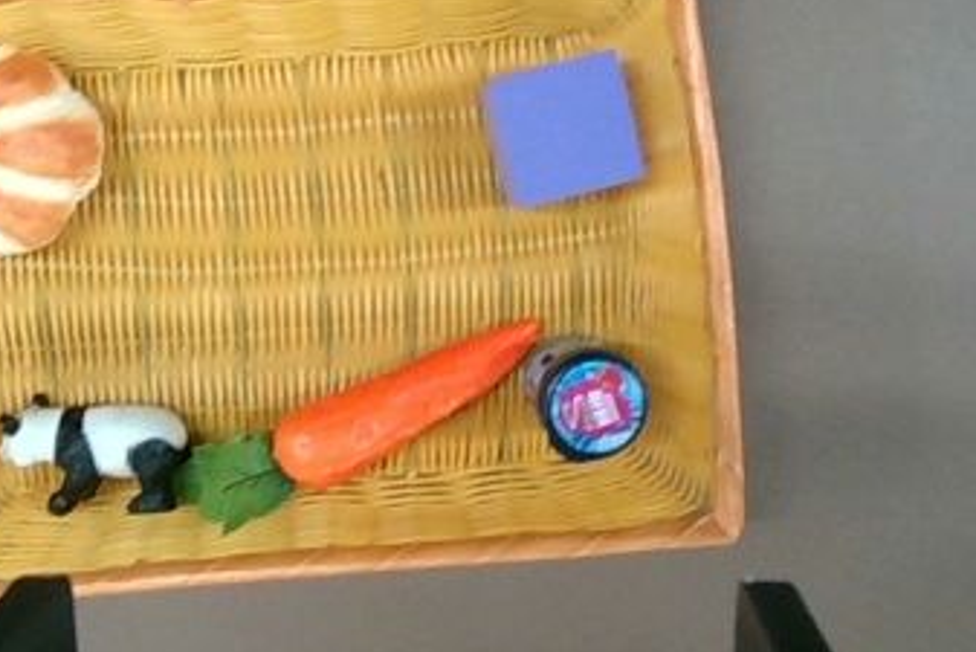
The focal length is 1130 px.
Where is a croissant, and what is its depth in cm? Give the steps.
Location: (33, 126)
Edge pixels: (13, 47), (17, 252)
Size in pixels = sqrt((17 - 13)**2 + (252 - 47)**2) = 205 px
Physical size ~ 9.6 cm
Distance from the camera = focal length * physical size / size in pixels = 1130 * 9.6 / 205 = 52.9 cm
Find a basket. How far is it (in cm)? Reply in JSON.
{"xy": [296, 224], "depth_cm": 56.8}
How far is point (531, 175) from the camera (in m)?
0.510
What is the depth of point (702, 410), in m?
0.532
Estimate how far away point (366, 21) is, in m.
0.542
